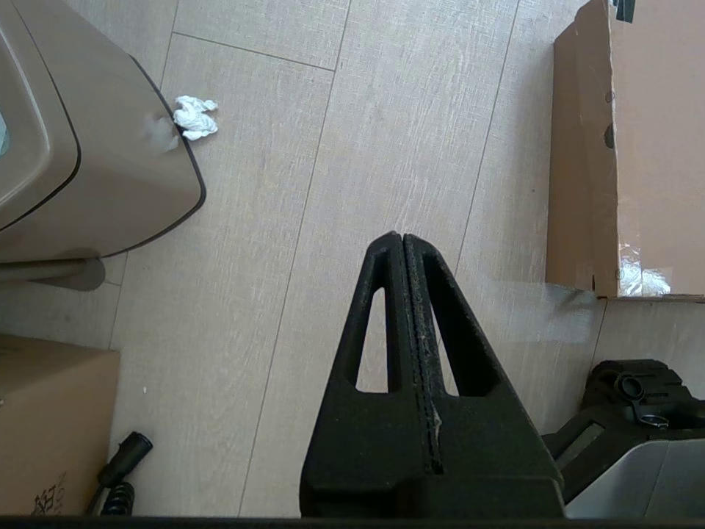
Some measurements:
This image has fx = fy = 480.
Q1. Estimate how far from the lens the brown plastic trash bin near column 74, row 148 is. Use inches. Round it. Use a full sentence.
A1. From the lens, the brown plastic trash bin near column 74, row 148 is about 14in away.

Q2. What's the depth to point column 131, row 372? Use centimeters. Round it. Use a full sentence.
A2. The camera sees point column 131, row 372 at a depth of 67cm.

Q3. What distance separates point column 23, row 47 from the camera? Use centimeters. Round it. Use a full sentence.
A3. The camera is separated from point column 23, row 47 by 33cm.

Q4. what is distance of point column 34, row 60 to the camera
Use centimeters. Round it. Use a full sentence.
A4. Relative to the camera, point column 34, row 60 sits at a depth of 33cm.

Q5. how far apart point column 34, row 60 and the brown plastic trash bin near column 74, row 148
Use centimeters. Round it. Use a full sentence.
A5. The vector from point column 34, row 60 to the brown plastic trash bin near column 74, row 148 has a length of 6cm.

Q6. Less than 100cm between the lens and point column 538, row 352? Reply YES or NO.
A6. YES.

